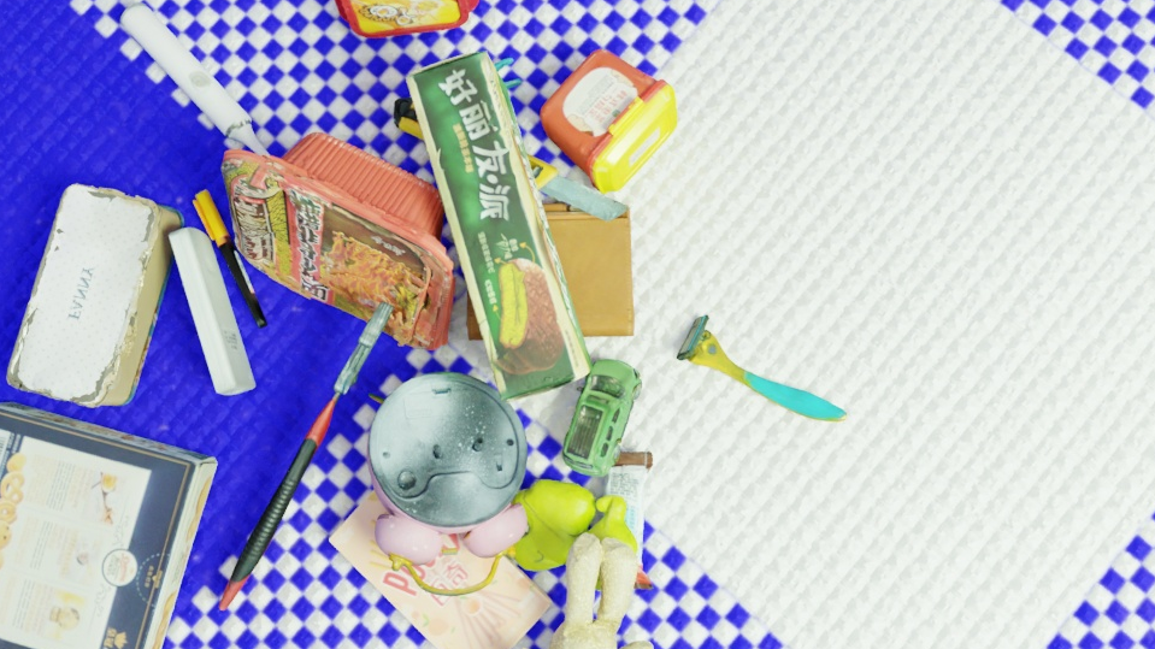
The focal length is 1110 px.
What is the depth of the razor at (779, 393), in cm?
84.4
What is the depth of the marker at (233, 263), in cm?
89.3
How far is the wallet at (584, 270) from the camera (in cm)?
86.8
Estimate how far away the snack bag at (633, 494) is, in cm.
83.5
